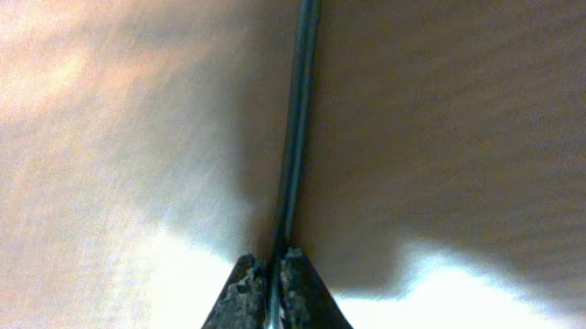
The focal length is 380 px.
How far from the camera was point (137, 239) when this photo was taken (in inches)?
4.10

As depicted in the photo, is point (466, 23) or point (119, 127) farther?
point (119, 127)

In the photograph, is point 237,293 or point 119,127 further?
point 119,127

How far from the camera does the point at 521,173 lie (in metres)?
0.08

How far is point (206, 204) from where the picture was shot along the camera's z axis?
0.10 meters

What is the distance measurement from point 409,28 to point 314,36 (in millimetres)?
19

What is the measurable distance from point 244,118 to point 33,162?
0.07m

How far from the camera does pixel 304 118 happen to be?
85 millimetres

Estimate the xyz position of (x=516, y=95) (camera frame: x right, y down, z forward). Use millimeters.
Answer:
(44, -14, 77)

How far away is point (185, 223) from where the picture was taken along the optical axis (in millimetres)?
100

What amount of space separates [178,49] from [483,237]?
0.08 meters

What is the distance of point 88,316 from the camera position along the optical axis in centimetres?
11.6

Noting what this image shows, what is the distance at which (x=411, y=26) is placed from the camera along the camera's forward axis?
7.7 centimetres

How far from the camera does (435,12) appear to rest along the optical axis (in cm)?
7.6

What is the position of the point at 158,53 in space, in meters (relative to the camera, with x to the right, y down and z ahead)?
(-0.033, -0.027, 0.088)

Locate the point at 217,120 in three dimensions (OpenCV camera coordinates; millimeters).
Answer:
(-18, -11, 90)

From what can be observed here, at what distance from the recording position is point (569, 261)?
84 mm

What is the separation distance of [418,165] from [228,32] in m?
0.05

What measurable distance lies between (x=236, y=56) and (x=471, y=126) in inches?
2.06

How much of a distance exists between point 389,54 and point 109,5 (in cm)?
6.7
